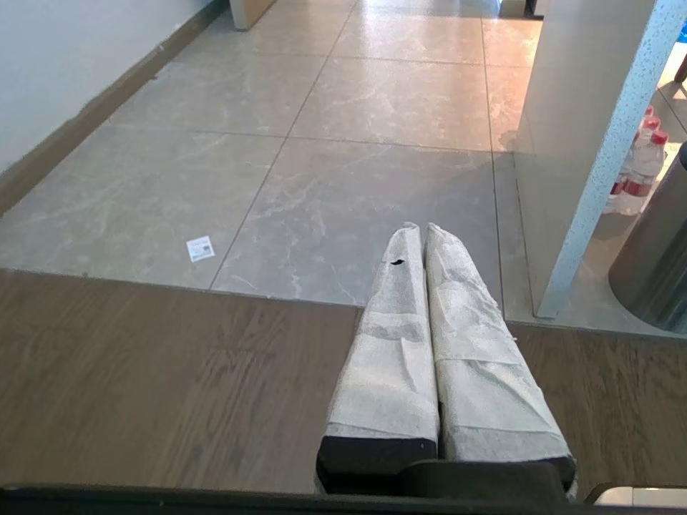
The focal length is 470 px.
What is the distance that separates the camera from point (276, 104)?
5.164 feet

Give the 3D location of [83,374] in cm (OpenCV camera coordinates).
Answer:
(-46.5, 21.1, 86.8)

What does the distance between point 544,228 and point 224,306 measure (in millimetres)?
658

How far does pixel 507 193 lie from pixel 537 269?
1.084 ft

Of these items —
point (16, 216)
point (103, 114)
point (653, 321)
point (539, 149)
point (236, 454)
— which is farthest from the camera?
point (103, 114)

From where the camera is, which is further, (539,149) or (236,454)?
(539,149)

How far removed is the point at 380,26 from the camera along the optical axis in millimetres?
2062

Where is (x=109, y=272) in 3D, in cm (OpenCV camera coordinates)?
(-50.4, 3.2, 104.8)

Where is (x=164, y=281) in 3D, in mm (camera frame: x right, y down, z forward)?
(-378, 51, 1020)

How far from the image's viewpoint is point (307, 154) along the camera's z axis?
53.03 inches

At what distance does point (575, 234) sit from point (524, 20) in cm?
174.1

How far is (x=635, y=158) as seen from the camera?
1.00 meters

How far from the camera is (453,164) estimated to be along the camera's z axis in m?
1.29

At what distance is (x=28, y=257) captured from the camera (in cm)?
109.3

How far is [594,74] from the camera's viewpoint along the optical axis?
67.7 centimetres

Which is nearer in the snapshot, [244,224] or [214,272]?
[214,272]

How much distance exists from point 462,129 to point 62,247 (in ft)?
3.66

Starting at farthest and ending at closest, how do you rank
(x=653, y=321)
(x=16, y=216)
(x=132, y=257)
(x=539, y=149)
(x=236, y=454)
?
(x=16, y=216), (x=132, y=257), (x=539, y=149), (x=653, y=321), (x=236, y=454)

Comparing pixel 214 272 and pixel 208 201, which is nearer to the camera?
pixel 214 272

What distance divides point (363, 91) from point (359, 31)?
1.892 feet

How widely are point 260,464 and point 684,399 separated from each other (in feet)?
2.38

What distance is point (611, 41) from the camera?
61.5 centimetres

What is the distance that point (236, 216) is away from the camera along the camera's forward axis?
1.16m
